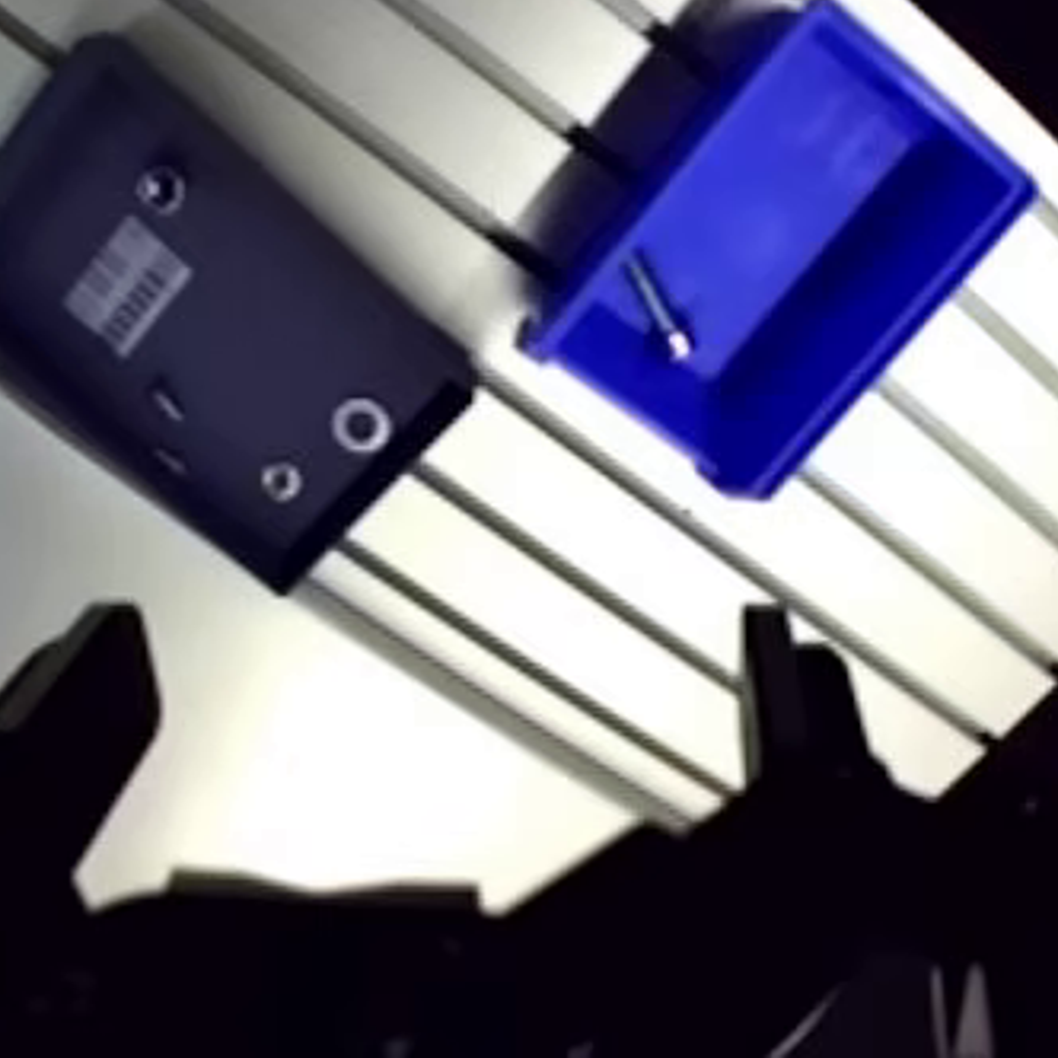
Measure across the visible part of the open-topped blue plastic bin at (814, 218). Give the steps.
True size ~ 10.4 cm
Opposite edges: (664, 162), (890, 358)
Size in pixels = sqrt((890 - 664)**2 + (358 - 162)**2) = 299 px
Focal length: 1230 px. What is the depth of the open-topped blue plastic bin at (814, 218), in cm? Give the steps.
Distance from the camera = focal length * true size / size in pixels = 1230 * 10.4 / 299 = 42.8 cm
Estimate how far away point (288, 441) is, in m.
0.49
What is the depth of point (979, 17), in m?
1.30
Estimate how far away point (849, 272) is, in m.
0.47
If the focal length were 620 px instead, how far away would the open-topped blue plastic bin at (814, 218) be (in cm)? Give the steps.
Distance from the camera = focal length * true size / size in pixels = 620 * 10.4 / 299 = 21.6 cm
